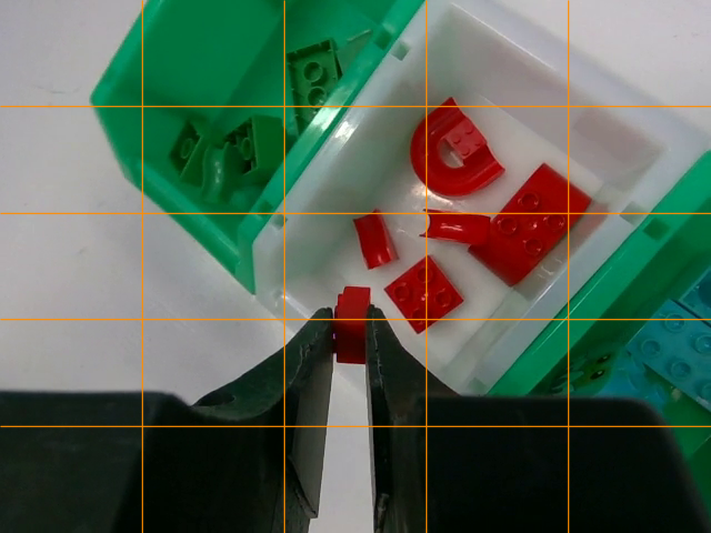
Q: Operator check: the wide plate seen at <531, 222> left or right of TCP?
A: Right
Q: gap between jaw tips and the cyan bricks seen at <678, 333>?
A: About 16.4 centimeters
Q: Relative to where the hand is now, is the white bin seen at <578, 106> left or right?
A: Right
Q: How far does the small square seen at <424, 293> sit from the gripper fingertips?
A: About 9.6 centimeters
